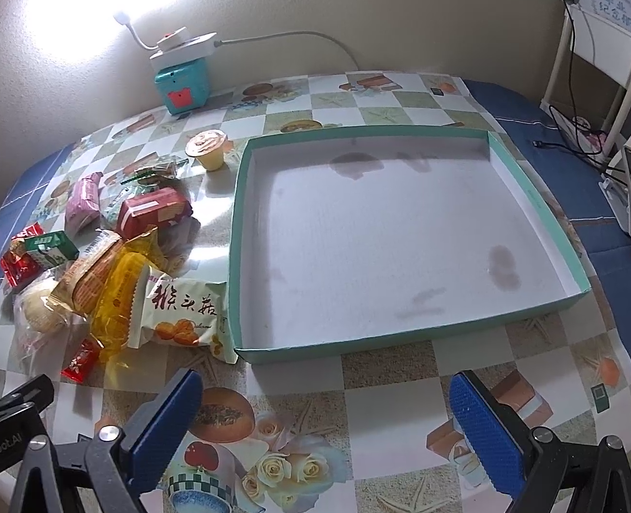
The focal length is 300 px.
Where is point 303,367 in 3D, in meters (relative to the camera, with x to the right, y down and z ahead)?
(-0.008, 0.073, 0.187)

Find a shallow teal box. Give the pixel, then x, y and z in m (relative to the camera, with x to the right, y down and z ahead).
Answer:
(530, 199), at (0.223, -0.065, 0.248)

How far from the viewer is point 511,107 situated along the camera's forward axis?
40.7cm

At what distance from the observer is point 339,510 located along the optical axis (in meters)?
0.127

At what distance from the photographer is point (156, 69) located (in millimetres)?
373

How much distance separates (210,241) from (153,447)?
211mm

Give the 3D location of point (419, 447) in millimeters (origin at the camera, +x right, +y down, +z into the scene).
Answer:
(64, 116, 147)

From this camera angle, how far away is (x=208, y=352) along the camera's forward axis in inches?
7.77

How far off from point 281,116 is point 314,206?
194 millimetres

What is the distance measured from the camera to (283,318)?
207 millimetres

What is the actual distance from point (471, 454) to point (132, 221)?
31.2 centimetres

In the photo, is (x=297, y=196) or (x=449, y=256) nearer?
(x=449, y=256)

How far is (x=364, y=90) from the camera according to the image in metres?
0.420

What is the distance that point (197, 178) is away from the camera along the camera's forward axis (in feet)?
1.031

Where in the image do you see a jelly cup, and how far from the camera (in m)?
(207, 148), 0.288 m

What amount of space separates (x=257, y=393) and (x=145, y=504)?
12.5 cm

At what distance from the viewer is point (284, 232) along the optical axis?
0.826ft

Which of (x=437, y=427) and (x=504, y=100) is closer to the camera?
(x=437, y=427)

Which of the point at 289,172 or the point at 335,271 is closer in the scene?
the point at 335,271

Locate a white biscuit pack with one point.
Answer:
(183, 315)
